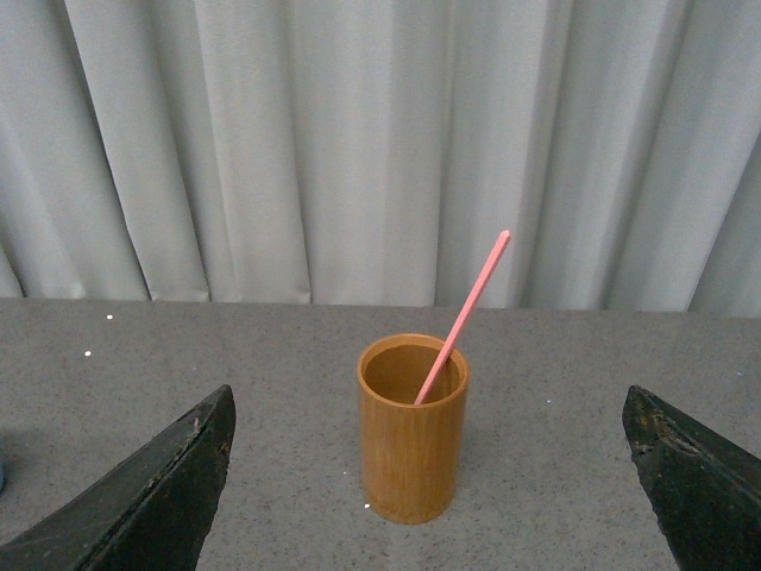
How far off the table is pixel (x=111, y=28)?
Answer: Relative to the table, the height of pixel (x=111, y=28) is 0.334 meters.
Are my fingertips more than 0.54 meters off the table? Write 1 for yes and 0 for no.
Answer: 0
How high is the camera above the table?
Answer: The lens's height over the table is 0.352 meters.
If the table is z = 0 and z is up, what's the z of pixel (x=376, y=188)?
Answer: Pixel (x=376, y=188) is 0.165 meters above the table.
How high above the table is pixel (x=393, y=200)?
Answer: Pixel (x=393, y=200) is 0.152 meters above the table.
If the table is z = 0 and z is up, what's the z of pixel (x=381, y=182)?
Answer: Measured up from the table, pixel (x=381, y=182) is at 0.173 meters.
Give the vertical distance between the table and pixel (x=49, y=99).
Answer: Measured up from the table, pixel (x=49, y=99) is at 0.265 meters.
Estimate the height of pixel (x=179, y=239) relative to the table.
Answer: Relative to the table, the height of pixel (x=179, y=239) is 0.097 meters.
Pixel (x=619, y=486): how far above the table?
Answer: Relative to the table, the height of pixel (x=619, y=486) is 0.000 meters.
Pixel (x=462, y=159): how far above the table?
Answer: Pixel (x=462, y=159) is 0.192 meters above the table.
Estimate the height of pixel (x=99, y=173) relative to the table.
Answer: Pixel (x=99, y=173) is 0.180 meters above the table.
